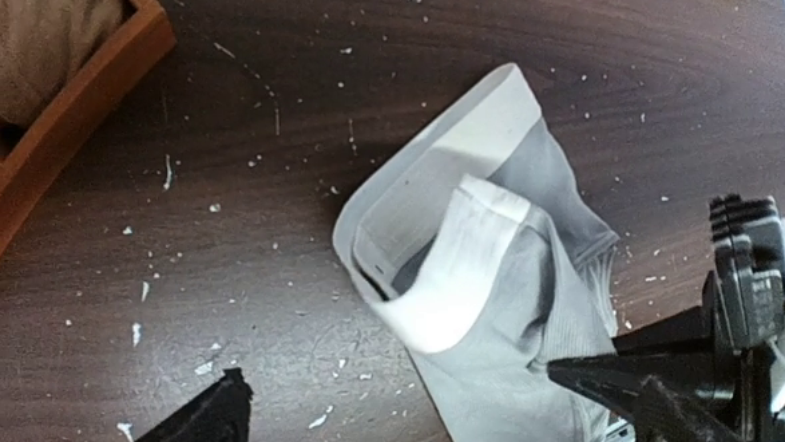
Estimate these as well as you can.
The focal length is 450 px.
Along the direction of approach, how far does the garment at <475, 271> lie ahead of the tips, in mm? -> 89 millimetres
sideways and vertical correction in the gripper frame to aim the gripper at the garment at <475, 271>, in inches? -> right by 0.5 inches, then down by 1.1 inches
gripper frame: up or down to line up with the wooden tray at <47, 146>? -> up
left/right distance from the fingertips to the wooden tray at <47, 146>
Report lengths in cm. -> left by 15.2 centimetres
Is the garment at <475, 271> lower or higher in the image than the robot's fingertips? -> higher
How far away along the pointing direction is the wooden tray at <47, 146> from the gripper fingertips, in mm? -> 55 millimetres
